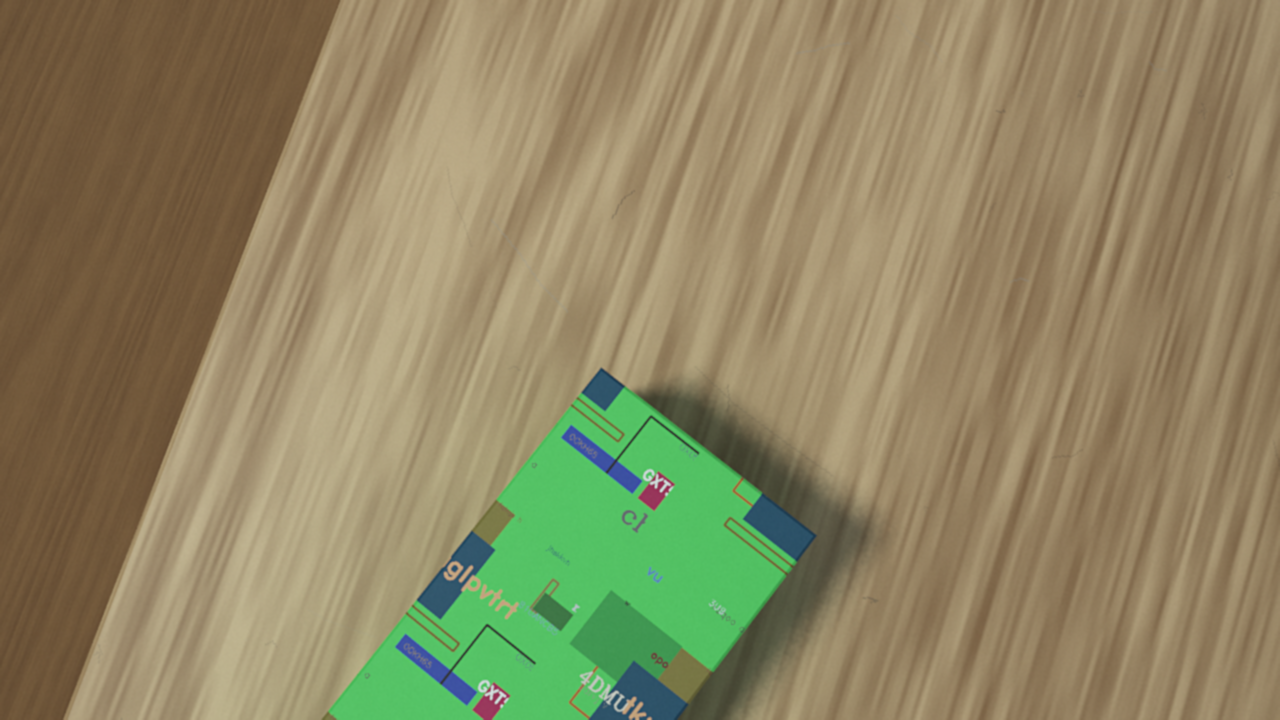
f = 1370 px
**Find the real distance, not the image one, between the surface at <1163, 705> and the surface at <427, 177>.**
0.285 m

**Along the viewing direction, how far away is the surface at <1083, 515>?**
0.429 m

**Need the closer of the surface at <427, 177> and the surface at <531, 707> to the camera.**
the surface at <531, 707>

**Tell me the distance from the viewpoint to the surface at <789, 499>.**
0.430 m

